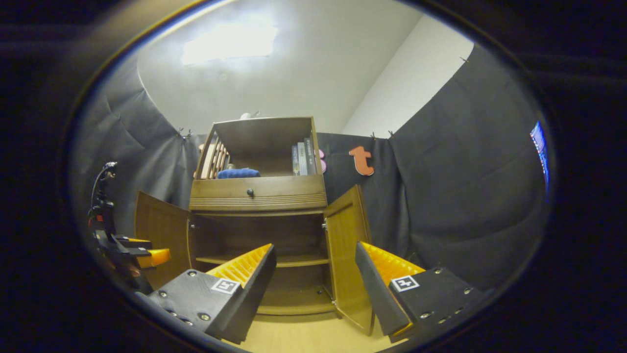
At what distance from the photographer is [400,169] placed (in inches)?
47.27

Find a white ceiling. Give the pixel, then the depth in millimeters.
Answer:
[303, 74], 1749 millimeters

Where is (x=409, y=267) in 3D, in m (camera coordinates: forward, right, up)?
(0.085, 0.072, -0.075)

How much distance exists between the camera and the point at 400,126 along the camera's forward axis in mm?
1397

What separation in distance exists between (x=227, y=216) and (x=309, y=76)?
2263 millimetres

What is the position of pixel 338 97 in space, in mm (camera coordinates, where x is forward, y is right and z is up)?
(2208, 390, 1515)

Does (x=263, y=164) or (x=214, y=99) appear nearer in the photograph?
(x=263, y=164)

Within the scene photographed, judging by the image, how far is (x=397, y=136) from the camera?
1.288 meters

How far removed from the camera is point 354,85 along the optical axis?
1989 millimetres

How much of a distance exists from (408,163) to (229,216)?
129.1cm

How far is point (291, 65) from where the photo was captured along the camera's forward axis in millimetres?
1589

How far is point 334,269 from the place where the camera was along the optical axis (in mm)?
489

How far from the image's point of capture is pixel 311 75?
5.864 feet

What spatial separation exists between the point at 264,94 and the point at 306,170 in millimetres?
1962

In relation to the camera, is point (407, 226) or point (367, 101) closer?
point (407, 226)

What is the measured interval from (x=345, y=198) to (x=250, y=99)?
2.363 metres

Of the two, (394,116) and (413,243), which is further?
(394,116)

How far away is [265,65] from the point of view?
150.3 cm
